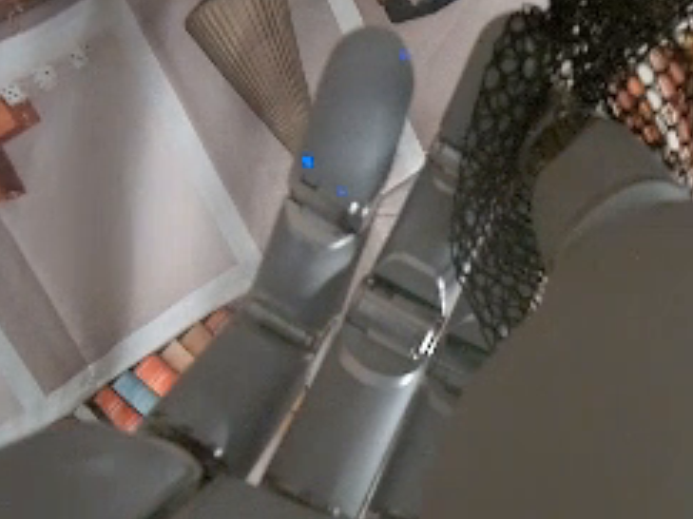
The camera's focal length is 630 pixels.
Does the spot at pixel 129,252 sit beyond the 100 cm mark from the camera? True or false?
False
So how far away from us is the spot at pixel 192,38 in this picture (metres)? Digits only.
0.528
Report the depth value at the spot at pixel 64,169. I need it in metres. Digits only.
0.526
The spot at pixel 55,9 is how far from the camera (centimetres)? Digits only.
52.9
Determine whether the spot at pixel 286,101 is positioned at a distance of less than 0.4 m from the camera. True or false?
False
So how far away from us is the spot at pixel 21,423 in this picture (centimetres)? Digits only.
52.4
